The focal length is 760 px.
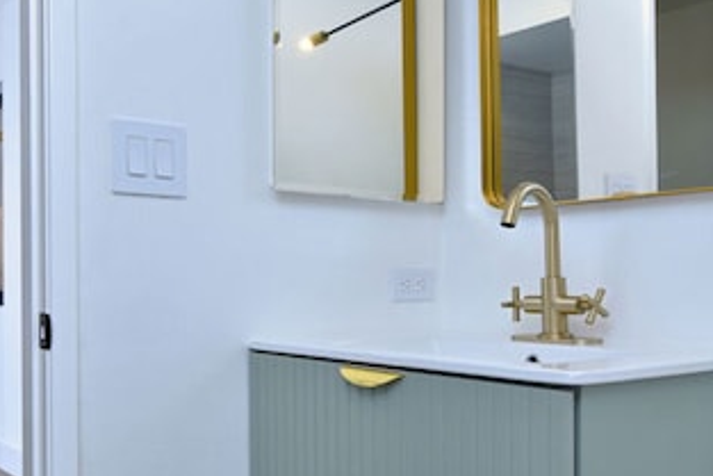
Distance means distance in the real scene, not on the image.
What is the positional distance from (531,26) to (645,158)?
1.24 ft

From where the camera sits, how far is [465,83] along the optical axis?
1.76m

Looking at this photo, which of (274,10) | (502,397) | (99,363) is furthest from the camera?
(274,10)

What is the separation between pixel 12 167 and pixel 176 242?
241 cm

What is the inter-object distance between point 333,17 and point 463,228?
0.54 metres

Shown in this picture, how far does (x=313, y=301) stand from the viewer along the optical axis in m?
1.55

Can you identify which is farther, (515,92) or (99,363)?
(515,92)

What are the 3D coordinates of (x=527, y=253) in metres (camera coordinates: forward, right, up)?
(1.64, 0.34, -0.03)

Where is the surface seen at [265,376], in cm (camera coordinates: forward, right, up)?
(140, -17, -26)

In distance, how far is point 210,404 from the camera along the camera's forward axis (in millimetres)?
1376

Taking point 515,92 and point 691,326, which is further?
point 515,92

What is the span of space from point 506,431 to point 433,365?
14 cm

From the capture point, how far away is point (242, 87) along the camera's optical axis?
1461mm

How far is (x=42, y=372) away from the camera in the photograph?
120 centimetres

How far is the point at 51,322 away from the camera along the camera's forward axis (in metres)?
1.19

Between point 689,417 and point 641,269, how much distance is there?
0.39m

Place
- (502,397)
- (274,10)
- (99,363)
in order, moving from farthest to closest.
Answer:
1. (274,10)
2. (99,363)
3. (502,397)

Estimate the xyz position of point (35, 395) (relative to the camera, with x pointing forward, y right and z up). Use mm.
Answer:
(1205, -536, -263)

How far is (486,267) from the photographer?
1.71 meters

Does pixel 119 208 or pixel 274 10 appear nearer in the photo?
pixel 119 208

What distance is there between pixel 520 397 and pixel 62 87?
0.85 m

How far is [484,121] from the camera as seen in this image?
1.71 m

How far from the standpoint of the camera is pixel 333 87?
1.61 metres
